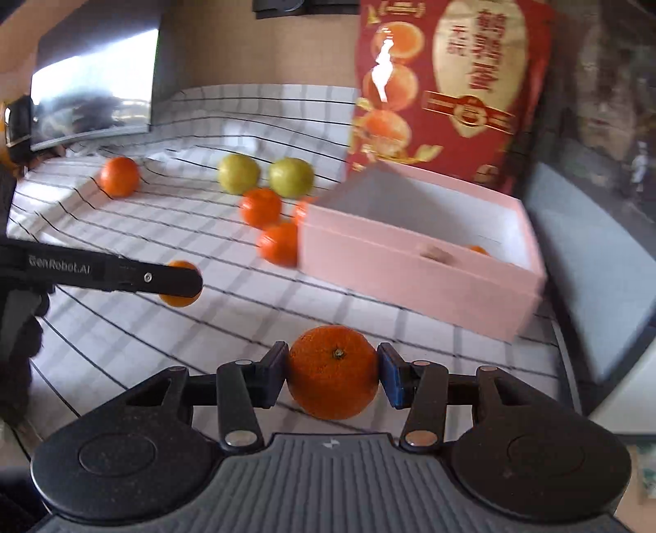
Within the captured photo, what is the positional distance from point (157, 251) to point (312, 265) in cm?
17.4

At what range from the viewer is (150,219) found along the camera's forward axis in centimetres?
35.2

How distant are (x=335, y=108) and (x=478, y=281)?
1.341ft

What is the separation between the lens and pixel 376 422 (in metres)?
0.164

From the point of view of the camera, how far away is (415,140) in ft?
1.181

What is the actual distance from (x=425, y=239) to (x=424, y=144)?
0.210 meters

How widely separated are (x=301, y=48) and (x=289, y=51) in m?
0.024

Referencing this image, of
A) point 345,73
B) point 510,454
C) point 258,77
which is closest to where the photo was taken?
point 510,454

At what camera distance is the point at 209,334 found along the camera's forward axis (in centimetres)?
20.9

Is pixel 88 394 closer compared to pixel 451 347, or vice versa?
pixel 88 394

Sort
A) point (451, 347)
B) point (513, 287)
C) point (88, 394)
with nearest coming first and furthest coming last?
point (88, 394)
point (513, 287)
point (451, 347)

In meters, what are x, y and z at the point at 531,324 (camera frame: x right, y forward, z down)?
(0.187, 0.237, 0.045)

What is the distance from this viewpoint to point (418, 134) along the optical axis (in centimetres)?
35.4

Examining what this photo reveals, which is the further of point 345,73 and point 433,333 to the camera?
point 345,73

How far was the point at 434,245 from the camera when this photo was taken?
0.690 ft

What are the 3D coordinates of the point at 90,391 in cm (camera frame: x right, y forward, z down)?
(-16.4, 15.0, 7.9)

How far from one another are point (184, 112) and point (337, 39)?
342 mm

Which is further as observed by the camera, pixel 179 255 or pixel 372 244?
pixel 179 255

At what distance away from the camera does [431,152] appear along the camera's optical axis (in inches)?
14.02

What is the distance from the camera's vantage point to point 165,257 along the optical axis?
0.284 metres

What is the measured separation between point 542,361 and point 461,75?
33.0 centimetres

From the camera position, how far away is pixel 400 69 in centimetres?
32.8

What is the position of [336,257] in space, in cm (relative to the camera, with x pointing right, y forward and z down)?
(0.5, 25.1, -1.5)
